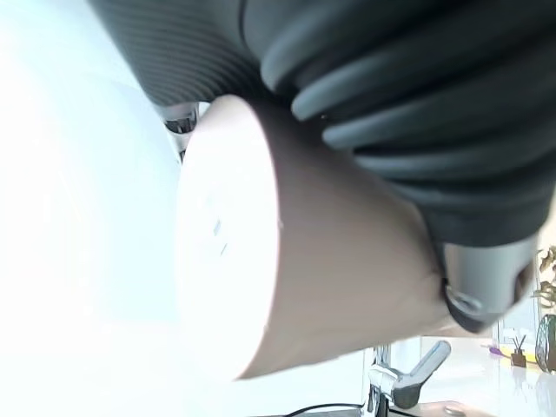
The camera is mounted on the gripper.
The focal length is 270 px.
Please report the distance between the lens and pixel (275, 345). Answer in inches. Tell me briefly.
It's 2.8 in away.

For this image, determine the depth of pixel (466, 198). Answer in inches. Tell me briefly.
It's about 2.5 in away.

How far does pixel (472, 299) lie from the point of view of this shot in inches? Tell me briefly.
Roughly 3.3 in from the viewpoint.

What is the depth value of pixel (244, 226) in inches? Tell me briefly.
About 3.0 in from the camera.

Quick one: depth of pixel (376, 335) in inches? Tell me briefly.
Roughly 3.5 in.

